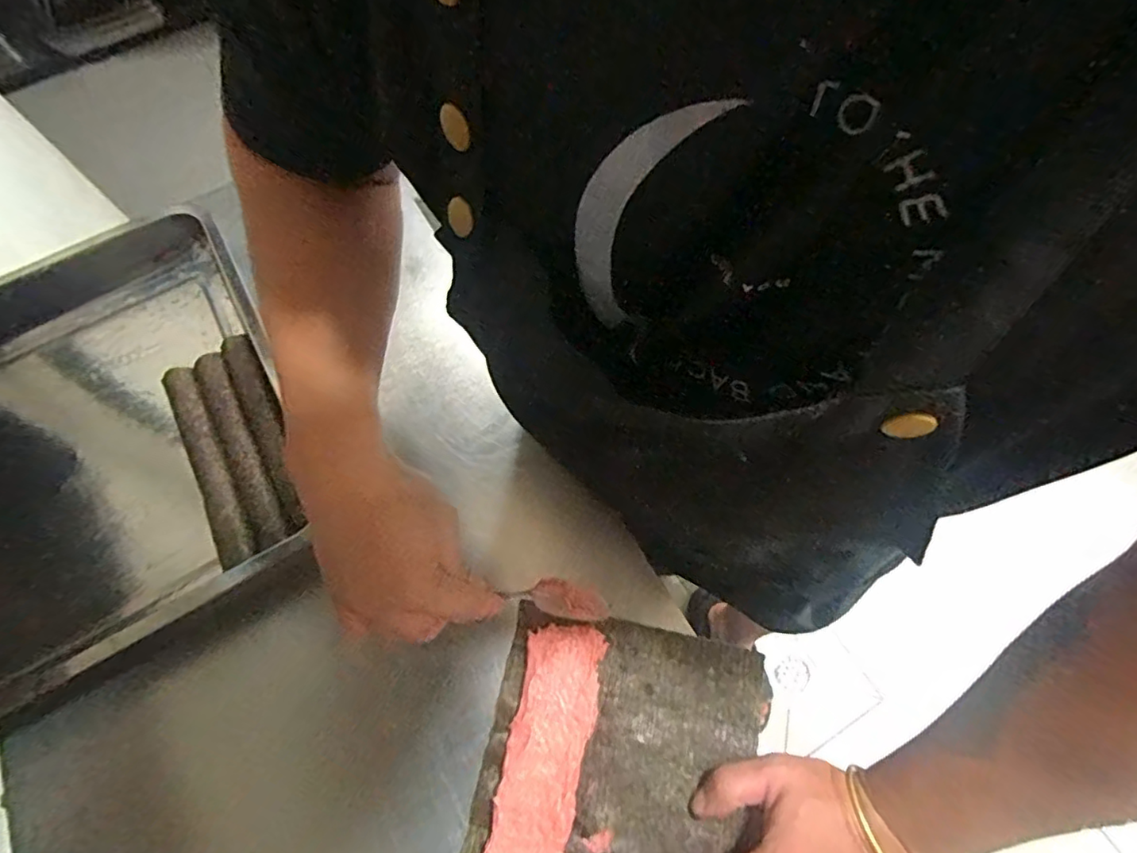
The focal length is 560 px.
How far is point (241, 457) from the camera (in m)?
0.470
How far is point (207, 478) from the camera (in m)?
0.465
